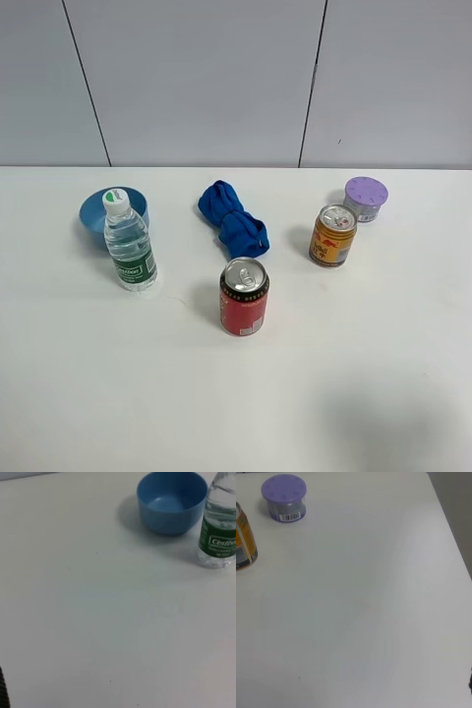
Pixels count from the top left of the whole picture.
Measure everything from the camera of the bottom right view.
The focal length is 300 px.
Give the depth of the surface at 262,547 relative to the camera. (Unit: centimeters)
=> Depth: 49.9 cm.
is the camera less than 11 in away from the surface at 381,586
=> nope
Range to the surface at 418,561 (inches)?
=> Roughly 19.5 in.
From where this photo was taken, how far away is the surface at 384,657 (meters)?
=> Roughly 0.391 m.
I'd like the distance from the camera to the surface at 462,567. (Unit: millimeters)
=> That's 491 mm.
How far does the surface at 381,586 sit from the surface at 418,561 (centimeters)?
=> Just about 8.4 cm.
